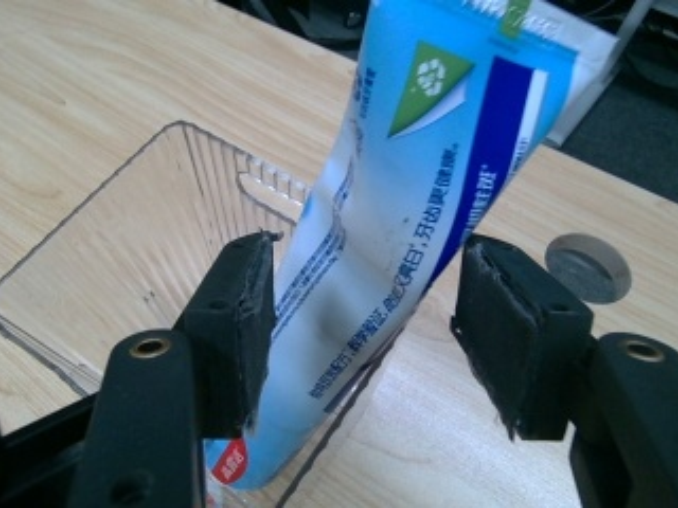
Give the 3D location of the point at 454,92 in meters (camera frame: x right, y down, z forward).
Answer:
(0.021, -0.030, 0.085)

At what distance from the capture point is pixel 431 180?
0.294 ft

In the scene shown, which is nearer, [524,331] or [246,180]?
[524,331]

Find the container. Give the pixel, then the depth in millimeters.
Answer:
(92,263), 163 millimeters

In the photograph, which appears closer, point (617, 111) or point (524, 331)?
point (524, 331)

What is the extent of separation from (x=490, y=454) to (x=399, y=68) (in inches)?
7.61

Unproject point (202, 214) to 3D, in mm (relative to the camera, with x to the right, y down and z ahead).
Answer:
(-59, -17, 199)

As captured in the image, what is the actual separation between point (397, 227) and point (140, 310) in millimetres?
148

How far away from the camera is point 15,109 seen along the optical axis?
33.7 cm

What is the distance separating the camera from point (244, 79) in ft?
1.199

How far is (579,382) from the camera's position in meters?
0.073

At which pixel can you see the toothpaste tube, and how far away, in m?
[412,191], 0.091 m

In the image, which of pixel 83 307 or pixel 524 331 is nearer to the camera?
pixel 524 331

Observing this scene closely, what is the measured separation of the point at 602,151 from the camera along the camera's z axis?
127.1 cm

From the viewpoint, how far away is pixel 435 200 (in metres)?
0.091

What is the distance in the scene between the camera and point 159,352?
6.6 centimetres

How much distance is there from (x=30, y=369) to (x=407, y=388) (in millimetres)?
191

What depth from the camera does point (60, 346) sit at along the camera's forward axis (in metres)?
0.159

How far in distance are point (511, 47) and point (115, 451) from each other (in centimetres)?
9.1
